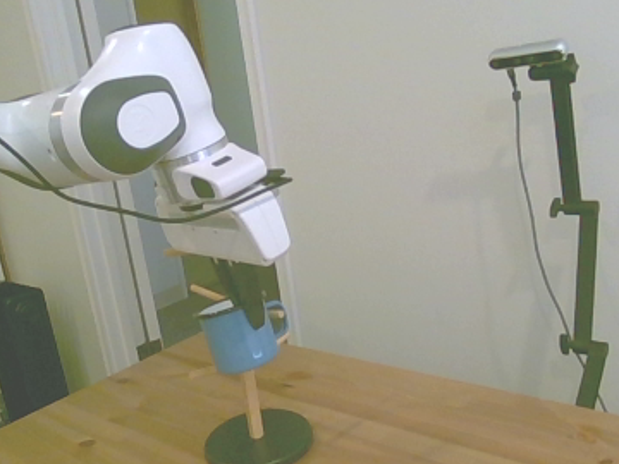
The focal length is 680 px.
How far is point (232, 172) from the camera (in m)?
0.668
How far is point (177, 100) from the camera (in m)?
0.648
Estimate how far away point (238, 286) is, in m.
0.767
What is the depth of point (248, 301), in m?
0.777
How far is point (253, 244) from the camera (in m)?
0.678
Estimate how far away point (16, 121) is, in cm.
64.9
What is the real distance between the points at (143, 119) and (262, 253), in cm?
17.1
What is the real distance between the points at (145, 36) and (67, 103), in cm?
10.2
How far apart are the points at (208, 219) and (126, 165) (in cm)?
13.8
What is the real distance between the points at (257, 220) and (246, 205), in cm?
1.8
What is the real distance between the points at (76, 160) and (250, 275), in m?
0.238
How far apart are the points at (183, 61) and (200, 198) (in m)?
0.135
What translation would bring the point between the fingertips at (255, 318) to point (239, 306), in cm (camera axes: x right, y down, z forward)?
-1.7, -1.5, -1.4
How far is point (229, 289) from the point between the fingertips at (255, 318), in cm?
4.8
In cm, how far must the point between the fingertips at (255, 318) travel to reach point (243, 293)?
4.8
